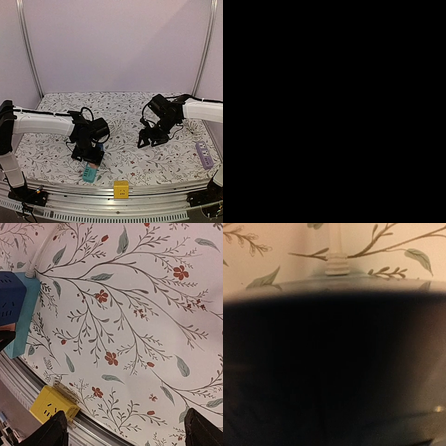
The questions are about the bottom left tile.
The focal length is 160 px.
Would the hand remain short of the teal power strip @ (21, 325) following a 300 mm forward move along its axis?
Nope.
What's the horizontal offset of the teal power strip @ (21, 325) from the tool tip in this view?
Left 166 mm.
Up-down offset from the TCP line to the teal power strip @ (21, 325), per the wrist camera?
Up 7 mm.
